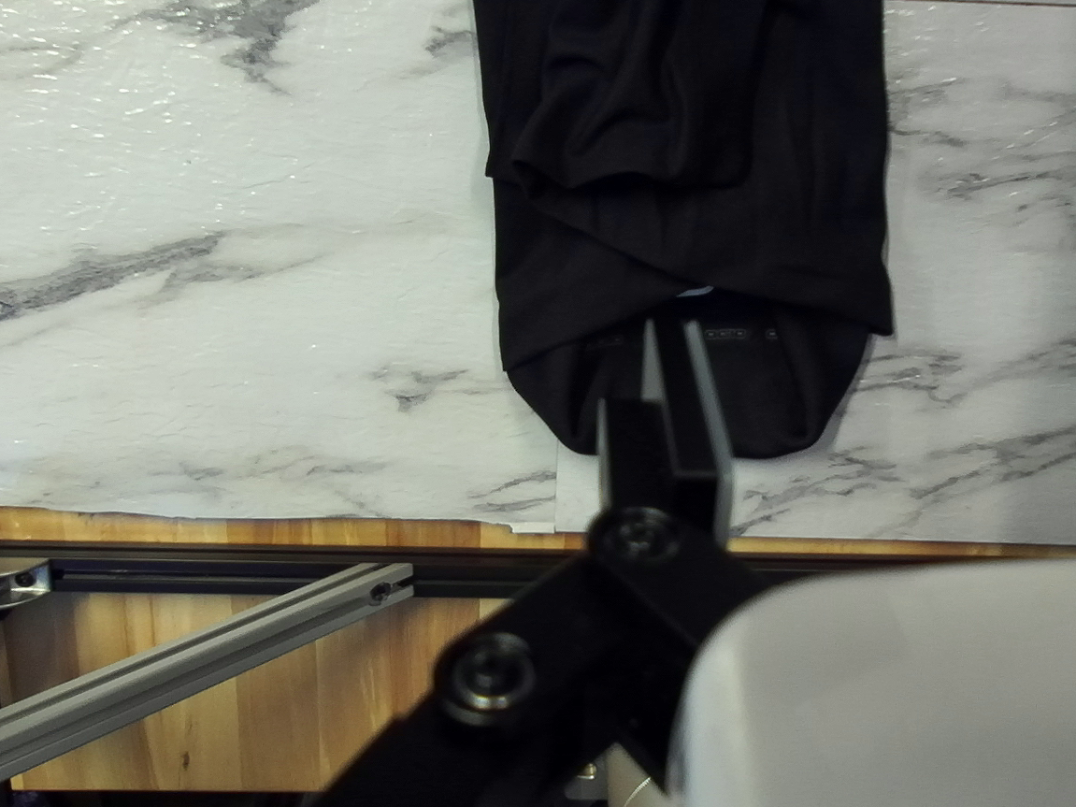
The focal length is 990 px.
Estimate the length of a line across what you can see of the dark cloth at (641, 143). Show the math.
Real size ≈ 18.5 cm
Edge pixels: (490, 149), (884, 134)
Size in pixels = √((884 - 490)² + (149 - 134)²) = 394 px
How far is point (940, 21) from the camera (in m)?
0.46
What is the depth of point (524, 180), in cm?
44.2
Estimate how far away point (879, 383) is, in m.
0.51
